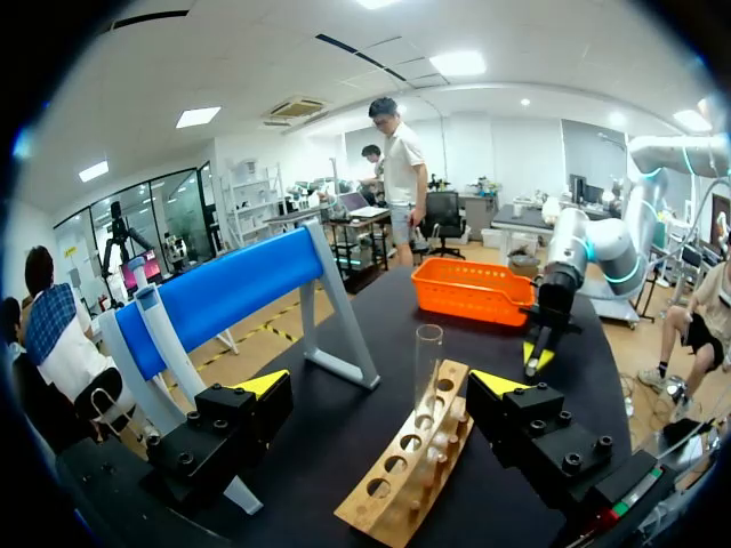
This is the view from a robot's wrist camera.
In the comparison between point x=425, y=151 and point x=294, y=312, the closer to the camera is point x=294, y=312.
From point x=459, y=231 to point x=514, y=183 it is 8.6 feet.
The segment joining point x=279, y=146 and point x=425, y=151 has a length of 10.7 feet.
Point x=279, y=146 has a depth from the camera of 14.5 feet.
